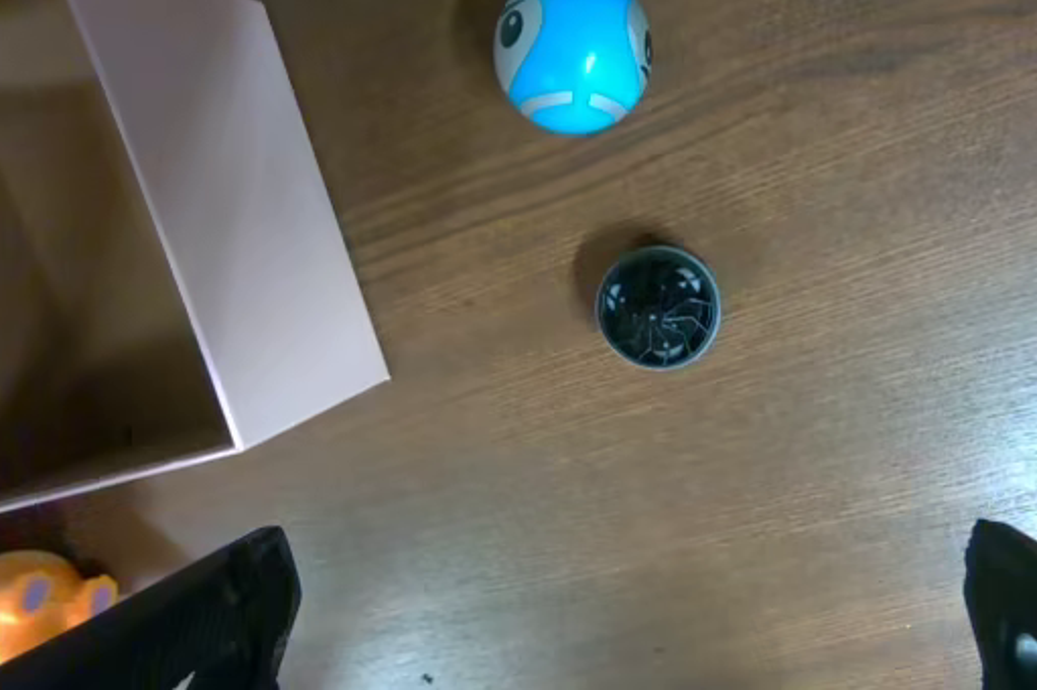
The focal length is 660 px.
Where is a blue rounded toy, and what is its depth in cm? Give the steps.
Position in the image: (571, 43)
Edges: (494, 49), (650, 49)
Apparent size = 650 − 494 = 156 px
Real size ≈ 5.7 cm
Depth = focal length × real size / apparent size = 660 × 5.7 / 156 = 24.1 cm
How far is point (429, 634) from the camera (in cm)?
35.6
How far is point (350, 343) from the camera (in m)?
0.306
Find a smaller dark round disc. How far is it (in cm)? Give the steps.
Position in the image: (656, 297)
Edges: (597, 307), (719, 307)
Apparent size = 719 − 597 = 122 px
Real size ≈ 5.1 cm
Depth = focal length × real size / apparent size = 660 × 5.1 / 122 = 27.6 cm
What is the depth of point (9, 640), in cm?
34.5
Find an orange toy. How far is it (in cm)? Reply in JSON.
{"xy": [35, 599], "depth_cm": 35.5}
